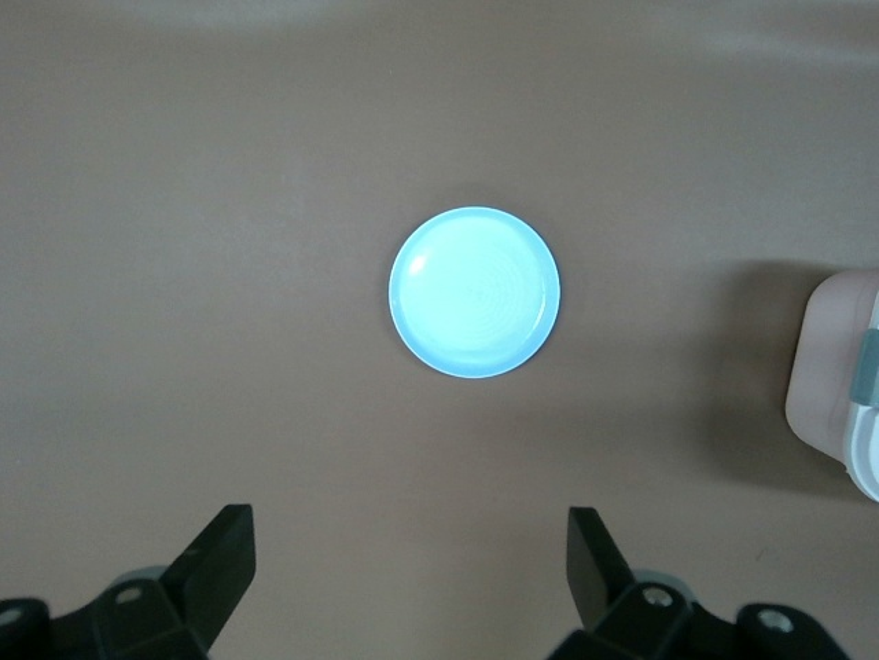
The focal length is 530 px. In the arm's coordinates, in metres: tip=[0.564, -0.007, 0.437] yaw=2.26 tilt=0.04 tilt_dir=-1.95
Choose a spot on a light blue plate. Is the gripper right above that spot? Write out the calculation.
Light blue plate: at (474, 292)
Where the gripper would land: (442, 371)
Offset right in the image ≈ 0.037 m
Offset up in the image ≈ 0.086 m
Image right, in the arm's axes = (cos(yaw), sin(yaw)) = (cos(2.26), sin(2.26)) = (-0.636, 0.772)
Image up, in the arm's axes = (-sin(yaw), cos(yaw)) = (-0.772, -0.636)
Move = offset right × image right + offset up × image up = 0.037 × (-0.636, 0.772) + 0.086 × (-0.772, -0.636) = (-0.090, -0.026) m
Target = tip + move = (0.564, -0.007) + (-0.090, -0.026) = (0.474, -0.033) m
Distance to move = √((-0.090)² + (-0.026)²) = 0.094 m
Lined up (within 0.02 m)? 0.094 ≥ 0.02, so no
